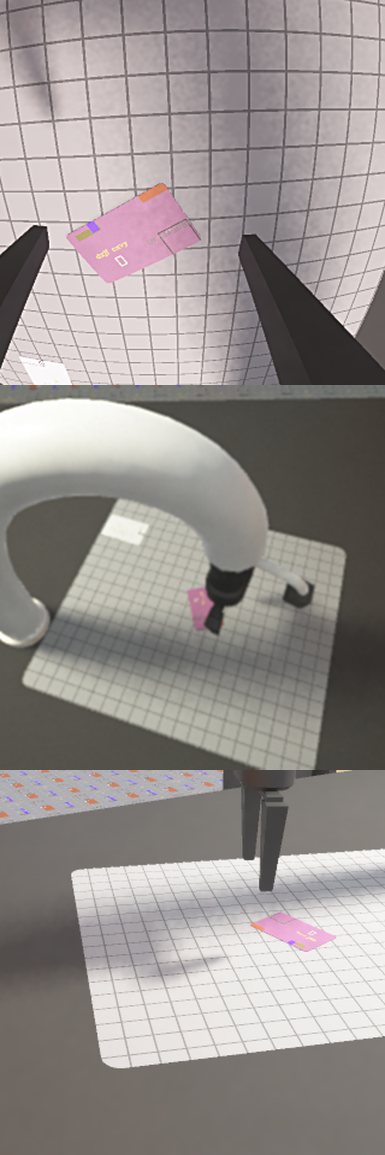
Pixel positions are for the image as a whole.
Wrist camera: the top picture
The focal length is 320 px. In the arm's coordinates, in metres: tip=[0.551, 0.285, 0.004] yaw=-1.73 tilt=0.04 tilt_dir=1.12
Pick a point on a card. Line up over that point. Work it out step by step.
Card: at (135, 235)
Spot straight below the gripper: (150, 185)
Error right in the image ≈ -0.009 m
Error up in the image ≈ -0.040 m
Image right, in the arm's axes = (cos(yaw), sin(yaw)) = (cos(-1.73), sin(-1.73)) = (-0.159, -0.987)
Image up, in the arm's axes = (-sin(yaw), cos(yaw)) = (0.987, -0.159)
Move = error right × image right + error up × image up = -0.009 × (-0.159, -0.987) + (-0.040) × (0.987, -0.159) = (-0.038, 0.015) m
New position = tip + move = (0.551, 0.285) + (-0.038, 0.015) = (0.513, 0.300) m
Distance to move = √((-0.038)² + 0.015²) = 0.041 m
Lined up to begin with (within 0.02 m)? 0.041 ≥ 0.02, so no
